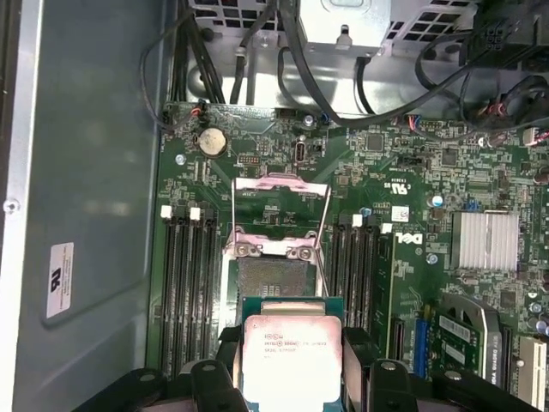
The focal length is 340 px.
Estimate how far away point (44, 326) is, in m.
0.138
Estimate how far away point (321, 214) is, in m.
0.258
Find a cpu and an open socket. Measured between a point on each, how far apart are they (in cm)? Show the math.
Cpu: pixel (292, 355), depth ~ 14.4 cm
Open socket: pixel (273, 276), depth ~ 25.4 cm
Gap across the image ~ 1.5 cm
Depth gap = 25.4 - 14.4 = 11.0 cm
Distance = sqrt(gap across the image**2 + depth gap**2) = sqrt(1.5**2 + 11.0**2) = 11.1 cm
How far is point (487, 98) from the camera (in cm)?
27.6
